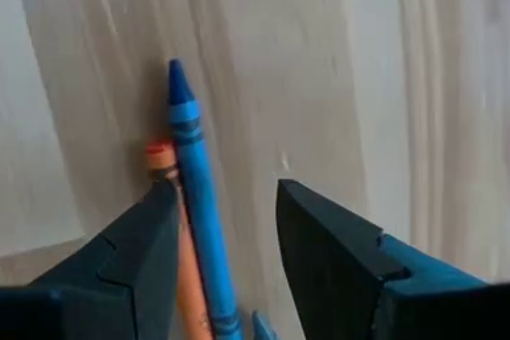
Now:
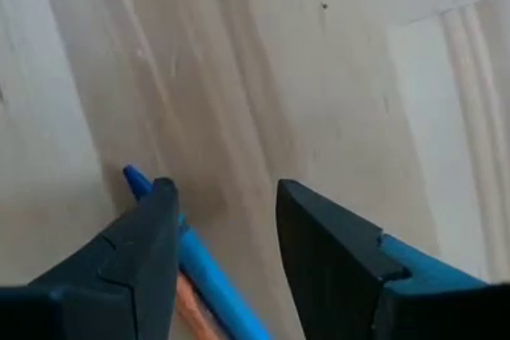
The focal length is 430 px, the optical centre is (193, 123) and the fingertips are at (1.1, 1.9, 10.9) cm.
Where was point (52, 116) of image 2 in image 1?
[0, 47]
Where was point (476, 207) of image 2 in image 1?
[406, 169]
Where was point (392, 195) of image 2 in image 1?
[329, 151]
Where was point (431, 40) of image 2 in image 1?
[385, 2]
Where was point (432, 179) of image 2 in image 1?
[369, 140]
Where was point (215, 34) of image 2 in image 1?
out of view
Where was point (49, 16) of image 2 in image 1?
out of view
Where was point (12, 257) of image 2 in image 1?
out of view
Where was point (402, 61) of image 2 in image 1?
[354, 21]
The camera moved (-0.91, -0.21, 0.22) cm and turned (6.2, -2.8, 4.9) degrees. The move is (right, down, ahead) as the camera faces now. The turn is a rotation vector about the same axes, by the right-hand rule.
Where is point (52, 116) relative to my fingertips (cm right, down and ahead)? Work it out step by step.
Same point in image 1: (0, 47)
Lens distortion: small
Without the rotation = (0, 47) rotated by (-6.2, 2.8, -4.9) degrees = (23, 111)
Shift in x = 23 - 52 = -29 px
Pixels from centre = 23 - 193 = -170 px
Depth = (focal length · move right - pixels from centre · move ahead) / shift = (430 · (-0.91) - (-170) · 0.22) / (-29) = (-391.3 - (-37.4)) / (-29) = -353.9 / (-29) = 12.2 cm
Right of the camera = (x - centre x) · depth / focal length = (52 - 193) · 12.2 / 430 = -4.0 cm
Down from the camera = (y - centre y) · depth / focal length = (116 - 123) · 12.2 / 430 = -0.2 cm
From the fingertips = (right, down, depth) - fingertips = (-4.0, -0.2, 12.2) - (1.1, 1.9, 10.9) = (-5.1, -2.1, 1.3) cm
Between the fingers? no
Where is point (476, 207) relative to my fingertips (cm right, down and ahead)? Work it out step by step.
Same point in image 1: (406, 169)
Lens distortion: small
Without the rotation = (406, 169) rotated by (-6.2, 2.8, -4.9) degrees = (442, 198)
Shift in x = 442 - 476 = -34 px
Pixels from centre = 442 - 193 = 249 px
Depth = (focal length · move right - pixels from centre · move ahead) / shift = (430 · (-0.91) - 249 · 0.22) / (-34) = (-391.3 - 54.78) / (-34) = -446.08 / (-34) = 13.1 cm
Right of the camera = (x - centre x) · depth / focal length = (476 - 193) · 13.1 / 430 = 8.6 cm
Down from the camera = (y - centre y) · depth / focal length = (207 - 123) · 13.1 / 430 = 2.6 cm
From the fingertips = (right, down, depth) - fingertips = (8.6, 2.6, 13.1) - (1.1, 1.9, 10.9) = (7.5, 0.7, 2.2) cm
Between the fingers? no
